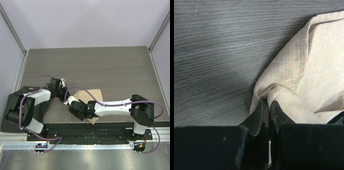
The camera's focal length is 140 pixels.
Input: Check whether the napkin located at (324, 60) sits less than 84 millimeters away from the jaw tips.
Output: No.
